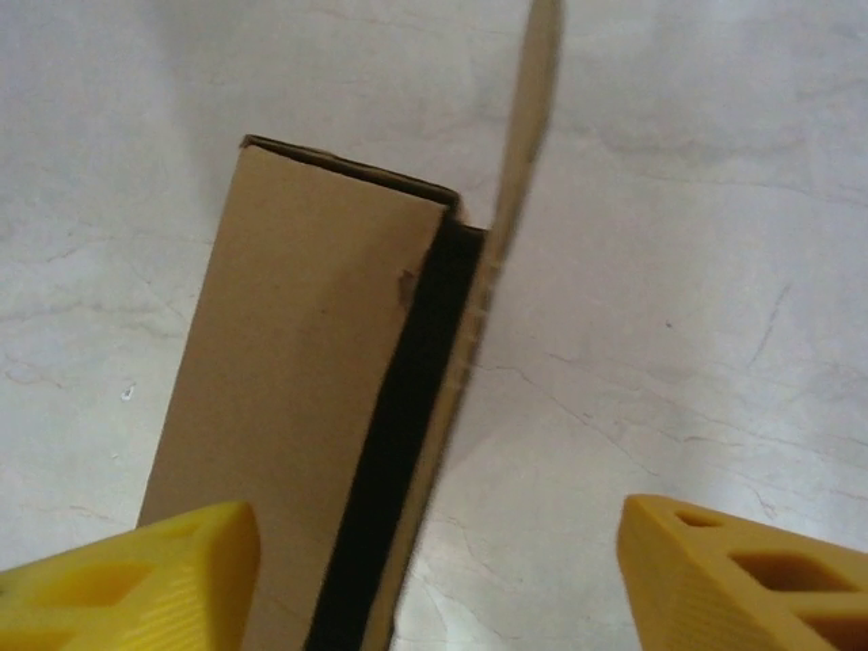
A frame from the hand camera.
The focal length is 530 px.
<question>To point the jaws dead-on at the box seen at (313, 407), how much should they move horizontally and vertically in the end effector's frame (millimetres)? Return JSON. Use signs: + is right and up.</question>
<answer>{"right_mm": -26, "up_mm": 7}</answer>
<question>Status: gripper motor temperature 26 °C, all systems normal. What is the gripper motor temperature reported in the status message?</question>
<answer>26 °C</answer>
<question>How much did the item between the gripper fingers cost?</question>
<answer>The photo can't show what it cost.</answer>
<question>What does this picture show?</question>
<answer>A brown cardboard box with a raised flap and a dark gap along one side sits on a pale, veined marble-like surface, with two yellow gripper fingers at the bottom corners.</answer>
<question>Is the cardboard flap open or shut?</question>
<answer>It's open.</answer>
